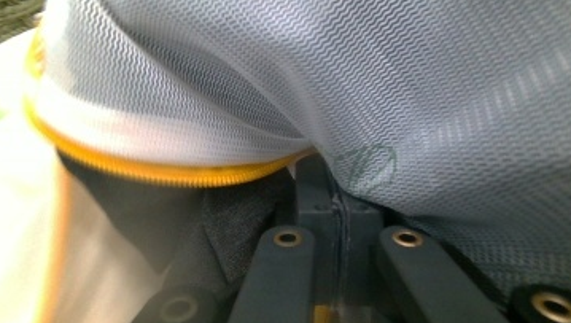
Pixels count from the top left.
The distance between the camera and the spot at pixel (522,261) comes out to seven centimetres.
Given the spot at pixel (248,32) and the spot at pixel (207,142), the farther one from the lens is the spot at pixel (207,142).
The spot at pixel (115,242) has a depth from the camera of fifteen centimetres.
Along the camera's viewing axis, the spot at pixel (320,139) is eight centimetres out.
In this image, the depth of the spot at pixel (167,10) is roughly seven centimetres.
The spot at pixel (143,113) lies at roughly eight centimetres from the camera.
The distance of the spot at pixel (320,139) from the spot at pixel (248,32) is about three centimetres.
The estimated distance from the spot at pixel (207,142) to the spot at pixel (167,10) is three centimetres.
